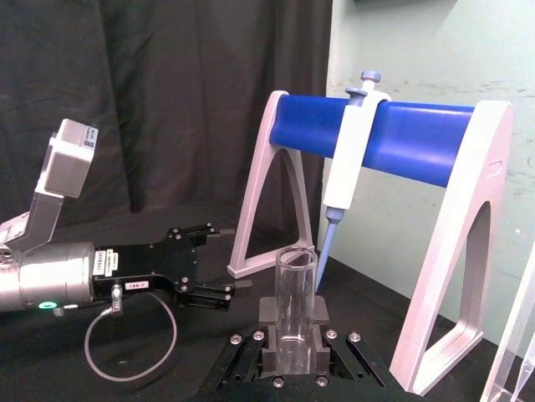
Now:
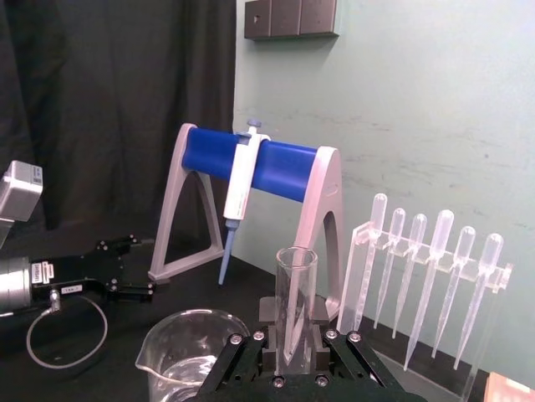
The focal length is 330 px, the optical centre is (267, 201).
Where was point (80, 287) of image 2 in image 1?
[146, 284]
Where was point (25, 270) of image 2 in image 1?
[85, 259]
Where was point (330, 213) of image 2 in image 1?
[487, 204]
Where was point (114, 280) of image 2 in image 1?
[184, 279]
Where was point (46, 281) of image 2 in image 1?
[108, 274]
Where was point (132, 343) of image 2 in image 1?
[205, 353]
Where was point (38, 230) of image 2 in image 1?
[124, 213]
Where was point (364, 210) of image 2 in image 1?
hidden
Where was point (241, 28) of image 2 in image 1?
out of view
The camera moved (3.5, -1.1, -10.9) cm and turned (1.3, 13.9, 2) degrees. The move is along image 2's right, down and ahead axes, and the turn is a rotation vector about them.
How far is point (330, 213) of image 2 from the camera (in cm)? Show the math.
In image 1: (487, 204)
Lens distortion: small
Without the rotation = (487, 204) rotated by (-1.3, -13.9, -2) degrees = (386, 205)
Shift in x = 386 - 330 = 56 px
Pixels from centre = 386 - 267 = 119 px
Depth = (focal length · move right - pixels from centre · move ahead) / shift = (330 · 3.5 - 119 · (-10.9)) / 56 = (1155 - (-1297.1)) / 56 = 2452.1 / 56 = 43.8 cm
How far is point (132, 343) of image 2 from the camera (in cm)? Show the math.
In image 1: (205, 353)
Lens distortion: small
Without the rotation = (205, 353) rotated by (-1.3, -13.9, -2) degrees = (121, 378)
Shift in y = 378 - 343 = 35 px
Pixels from centre = 378 - 201 = 177 px
Depth = (focal length · move down - pixels from centre · move ahead) / shift = (330 · (-1.1) - 177 · (-10.9)) / 35 = (-363 - (-1929.3)) / 35 = 1566.3 / 35 = 44.8 cm
